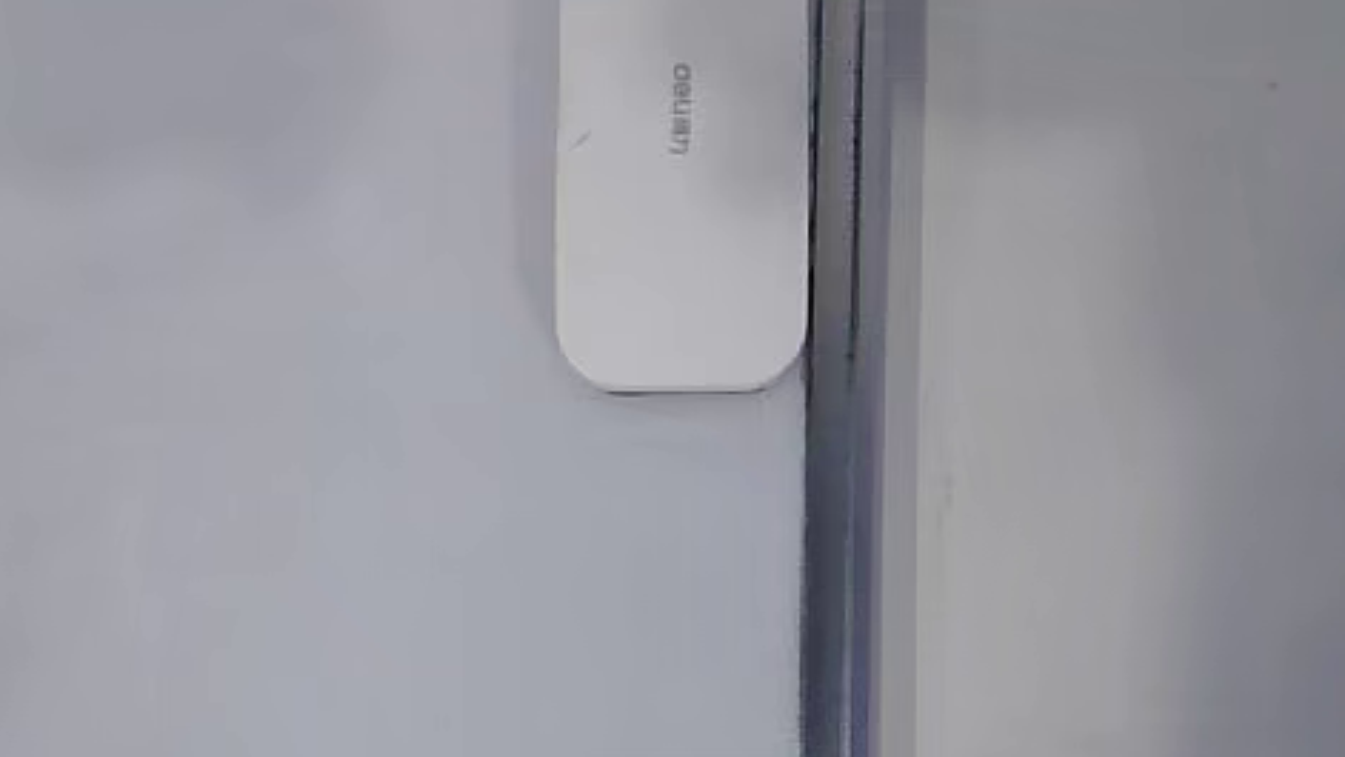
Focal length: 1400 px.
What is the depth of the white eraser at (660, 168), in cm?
35.1
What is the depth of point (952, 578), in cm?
36.0
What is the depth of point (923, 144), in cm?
37.5
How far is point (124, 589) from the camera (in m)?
0.374
